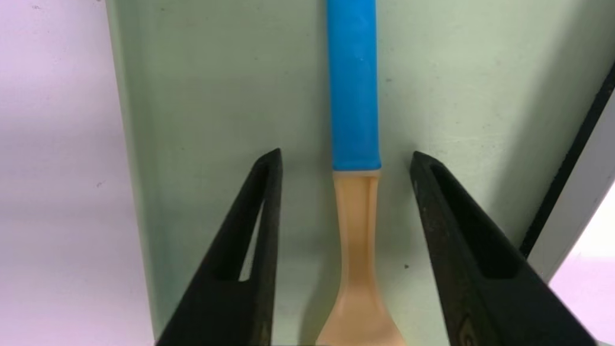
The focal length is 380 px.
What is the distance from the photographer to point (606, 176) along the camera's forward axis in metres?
0.100

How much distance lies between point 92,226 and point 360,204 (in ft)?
0.323

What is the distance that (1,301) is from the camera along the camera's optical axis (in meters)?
0.149

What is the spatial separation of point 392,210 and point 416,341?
0.172 ft

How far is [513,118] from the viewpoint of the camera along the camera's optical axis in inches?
4.85

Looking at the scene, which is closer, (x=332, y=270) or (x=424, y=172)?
(x=424, y=172)

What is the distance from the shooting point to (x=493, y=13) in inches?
4.62

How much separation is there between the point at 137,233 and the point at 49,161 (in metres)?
0.040

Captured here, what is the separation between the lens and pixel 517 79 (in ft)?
0.397

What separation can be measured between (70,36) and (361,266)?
0.405 ft

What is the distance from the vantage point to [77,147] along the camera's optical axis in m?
0.136

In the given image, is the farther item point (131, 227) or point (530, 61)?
point (131, 227)

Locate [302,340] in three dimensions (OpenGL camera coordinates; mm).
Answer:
(-2, -64, -144)

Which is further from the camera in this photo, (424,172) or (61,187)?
(61,187)

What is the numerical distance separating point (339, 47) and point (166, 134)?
0.212 ft

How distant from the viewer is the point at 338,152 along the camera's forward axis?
0.118 meters

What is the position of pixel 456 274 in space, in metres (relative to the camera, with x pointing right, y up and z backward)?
(0.037, -0.025, -0.093)

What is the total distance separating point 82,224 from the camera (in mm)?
141

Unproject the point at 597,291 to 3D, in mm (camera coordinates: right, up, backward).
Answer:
(82, -33, -105)

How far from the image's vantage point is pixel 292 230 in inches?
5.31

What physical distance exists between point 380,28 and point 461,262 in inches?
2.95
